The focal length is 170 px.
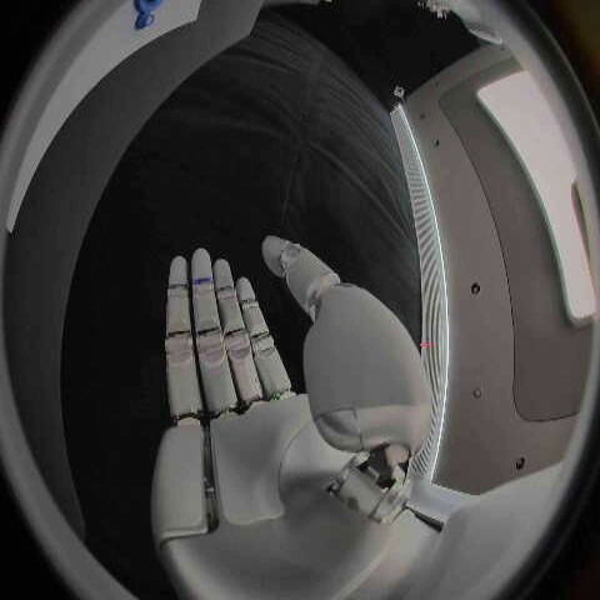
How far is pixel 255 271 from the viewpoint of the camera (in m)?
0.559

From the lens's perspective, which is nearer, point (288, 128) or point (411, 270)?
point (288, 128)

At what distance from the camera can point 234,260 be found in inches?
20.88

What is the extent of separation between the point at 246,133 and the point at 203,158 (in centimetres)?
23.6

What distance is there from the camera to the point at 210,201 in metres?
0.506

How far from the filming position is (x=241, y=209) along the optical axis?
22.10 inches

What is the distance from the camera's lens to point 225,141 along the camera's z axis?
54.7 cm

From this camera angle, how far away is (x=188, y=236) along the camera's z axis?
0.460 meters

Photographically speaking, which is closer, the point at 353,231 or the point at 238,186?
the point at 238,186

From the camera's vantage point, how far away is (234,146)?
56.4cm

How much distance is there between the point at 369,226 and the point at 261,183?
654 millimetres

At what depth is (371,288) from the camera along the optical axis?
33.44 inches

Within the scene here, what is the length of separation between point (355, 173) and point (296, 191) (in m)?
0.534

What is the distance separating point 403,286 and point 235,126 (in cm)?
123.8

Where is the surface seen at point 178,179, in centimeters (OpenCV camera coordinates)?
(-40.3, -33.5, 44.8)

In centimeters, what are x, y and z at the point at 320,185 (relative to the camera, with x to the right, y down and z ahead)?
(13.1, -45.9, 76.9)

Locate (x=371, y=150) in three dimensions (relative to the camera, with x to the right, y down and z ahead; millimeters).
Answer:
(651, -1008, 1125)

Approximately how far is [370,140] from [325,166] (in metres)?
0.826

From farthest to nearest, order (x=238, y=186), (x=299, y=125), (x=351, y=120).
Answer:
(x=351, y=120) > (x=299, y=125) > (x=238, y=186)

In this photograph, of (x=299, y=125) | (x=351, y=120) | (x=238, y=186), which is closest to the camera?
(x=238, y=186)

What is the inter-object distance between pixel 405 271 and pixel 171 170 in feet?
4.648

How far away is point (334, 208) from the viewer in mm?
792

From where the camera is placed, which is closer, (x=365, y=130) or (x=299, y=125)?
(x=299, y=125)
